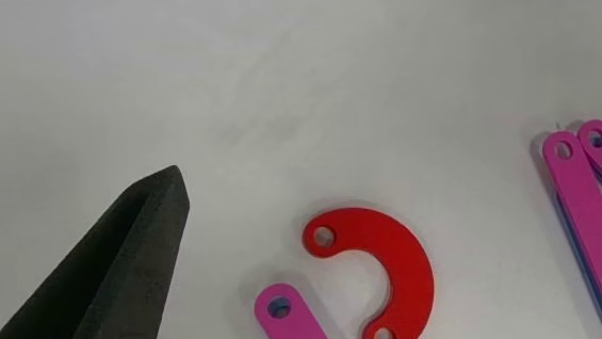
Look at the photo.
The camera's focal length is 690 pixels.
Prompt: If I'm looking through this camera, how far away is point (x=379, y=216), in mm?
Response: 299 mm

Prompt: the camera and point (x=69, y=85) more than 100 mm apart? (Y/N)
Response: Y

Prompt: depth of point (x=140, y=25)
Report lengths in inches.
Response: 12.5 in

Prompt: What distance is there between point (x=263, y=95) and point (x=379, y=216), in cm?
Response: 7.5 cm

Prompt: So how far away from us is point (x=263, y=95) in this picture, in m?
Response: 0.315 m

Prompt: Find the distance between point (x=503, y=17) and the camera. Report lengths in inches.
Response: 13.4 in

